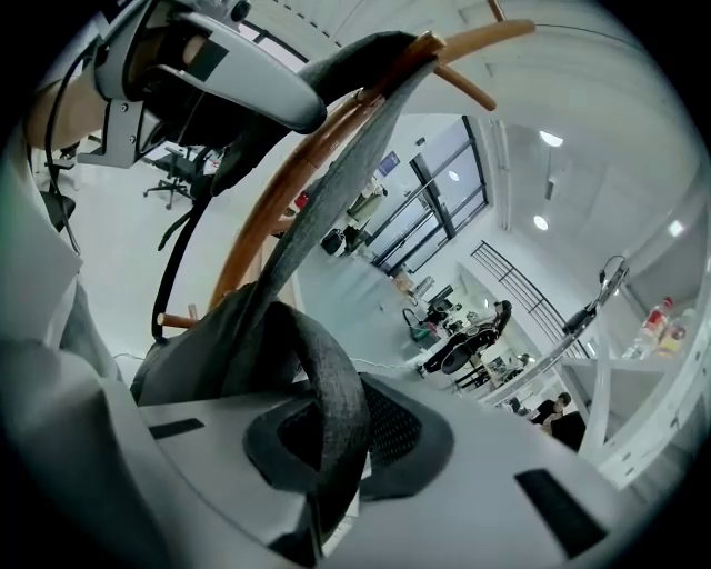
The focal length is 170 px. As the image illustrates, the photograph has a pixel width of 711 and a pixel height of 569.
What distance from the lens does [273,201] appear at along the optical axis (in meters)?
0.158

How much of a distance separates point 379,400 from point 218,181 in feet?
0.581

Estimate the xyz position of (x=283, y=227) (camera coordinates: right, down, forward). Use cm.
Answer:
(-9.1, -7.7, 19.8)

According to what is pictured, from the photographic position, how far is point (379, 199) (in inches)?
113.10

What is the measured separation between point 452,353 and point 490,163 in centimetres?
472.1

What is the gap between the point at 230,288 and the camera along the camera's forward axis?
20.5 cm

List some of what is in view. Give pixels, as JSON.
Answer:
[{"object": "curled grey strap", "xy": [331, 383]}]

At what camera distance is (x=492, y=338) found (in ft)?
5.246

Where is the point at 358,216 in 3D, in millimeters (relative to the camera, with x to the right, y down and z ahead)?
(62, -1366, 3048)

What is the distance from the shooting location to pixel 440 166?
320.3cm

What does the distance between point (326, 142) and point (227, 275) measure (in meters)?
0.200

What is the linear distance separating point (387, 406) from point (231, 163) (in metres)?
0.182

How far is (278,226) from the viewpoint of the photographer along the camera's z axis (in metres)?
0.187

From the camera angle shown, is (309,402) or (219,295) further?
(219,295)

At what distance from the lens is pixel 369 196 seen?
9.435 ft

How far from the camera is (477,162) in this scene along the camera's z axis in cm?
328.4
